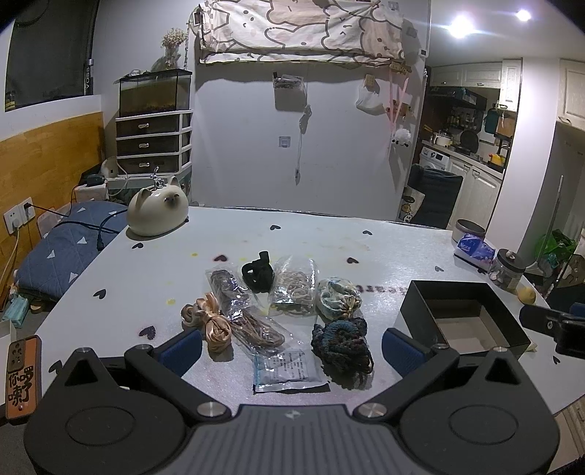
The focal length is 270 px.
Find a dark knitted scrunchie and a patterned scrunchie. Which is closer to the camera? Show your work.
Dark knitted scrunchie: pixel (342, 341), depth ≈ 35.3 cm
Patterned scrunchie: pixel (338, 294), depth ≈ 43.9 cm
Compare the depths: 35.3 < 43.9
Closer to the camera: dark knitted scrunchie
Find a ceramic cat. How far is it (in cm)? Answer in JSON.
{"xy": [157, 210], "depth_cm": 59.1}
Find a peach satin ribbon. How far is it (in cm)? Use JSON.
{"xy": [208, 322], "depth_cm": 37.4}
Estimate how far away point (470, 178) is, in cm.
204.8
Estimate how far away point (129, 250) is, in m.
0.555
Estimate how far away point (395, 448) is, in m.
0.043
